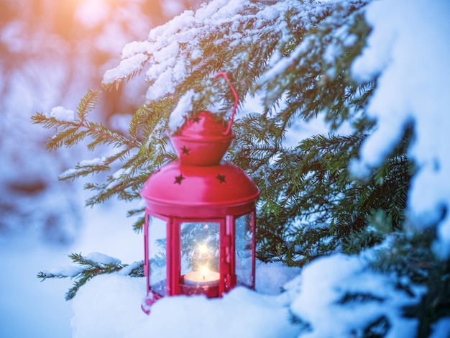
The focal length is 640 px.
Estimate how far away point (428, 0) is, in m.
0.508
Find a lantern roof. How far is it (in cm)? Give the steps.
Pixel: (200, 190)
Endpoints: (141, 190), (259, 190)
Apparent size = 259 − 141 = 118 px
Actual size ≈ 11.5 cm
Distance = focal length × actual size ÷ apparent size = 640 × 11.5 ÷ 118 = 62.4 cm
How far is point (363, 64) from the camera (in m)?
0.497
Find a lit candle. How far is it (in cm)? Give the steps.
Pixel: (202, 277)
Endpoints: (184, 278), (219, 277)
Apparent size = √((219 − 184)² + (278 − 277)²) = 35 px
Actual size ≈ 3.7 cm
Distance = focal length × actual size ÷ apparent size = 640 × 3.7 ÷ 35 = 67.7 cm
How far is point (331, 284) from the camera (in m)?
0.487
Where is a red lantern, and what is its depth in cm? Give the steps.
Pixel: (199, 216)
Endpoints: (193, 293), (216, 75)
Apparent size = √((216 − 193)² + (293 − 75)²) = 219 px
Actual size ≈ 21.9 cm
Distance = focal length × actual size ÷ apparent size = 640 × 21.9 ÷ 219 = 64.0 cm
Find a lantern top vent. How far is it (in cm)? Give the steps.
Pixel: (202, 140)
Endpoints: (175, 149), (230, 130)
Apparent size = √((230 − 175)² + (149 − 130)²) = 58 px
Actual size ≈ 5.8 cm
Distance = focal length × actual size ÷ apparent size = 640 × 5.8 ÷ 58 = 64.0 cm
